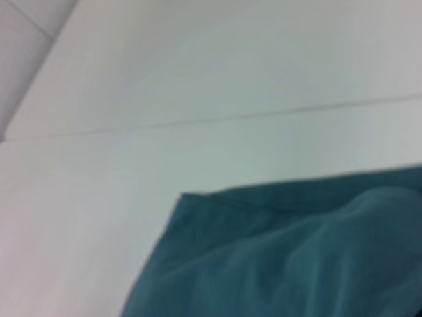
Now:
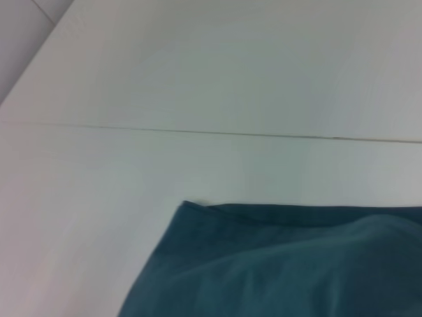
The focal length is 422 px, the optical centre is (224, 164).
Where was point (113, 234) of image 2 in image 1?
[114, 235]
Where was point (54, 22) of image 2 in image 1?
[52, 39]
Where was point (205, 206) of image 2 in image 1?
[204, 194]
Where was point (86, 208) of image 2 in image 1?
[88, 212]
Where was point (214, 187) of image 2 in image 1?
[212, 175]
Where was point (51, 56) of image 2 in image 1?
[51, 71]
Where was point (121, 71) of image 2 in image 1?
[117, 74]
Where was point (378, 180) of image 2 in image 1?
[380, 145]
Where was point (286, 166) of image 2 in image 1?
[283, 144]
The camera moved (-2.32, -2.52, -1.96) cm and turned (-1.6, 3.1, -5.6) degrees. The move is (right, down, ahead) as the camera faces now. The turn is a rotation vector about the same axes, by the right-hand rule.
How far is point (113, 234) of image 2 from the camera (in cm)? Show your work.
Match in image 1: (114, 235)
Lens distortion: small
Without the rotation = (114, 235) rotated by (1.6, -3.1, 5.6) degrees = (84, 212)
Parallax in x = 84 − 113 = -29 px
Pixels from centre = 84 − 224 = -140 px
Depth = (focal length × move right − pixels from centre × move ahead) / parallax = (422 × (-2.32) − (-140) × (-1.96)) / (-29) = (-979.04 − 274.4) / (-29) = -1253.44 / (-29) = 43.2 cm
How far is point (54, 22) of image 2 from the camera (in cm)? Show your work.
Match in image 1: (52, 39)
Lens distortion: small
Without the rotation = (52, 39) rotated by (1.6, -3.1, 5.6) degrees = (37, 5)
Parallax in x = 37 − 54 = -17 px
Pixels from centre = 37 − 224 = -187 px
Depth = (focal length × move right − pixels from centre × move ahead) / parallax = (422 × (-2.32) − (-187) × (-1.96)) / (-17) = (-979.04 − 366.52) / (-17) = -1345.56 / (-17) = 79.2 cm
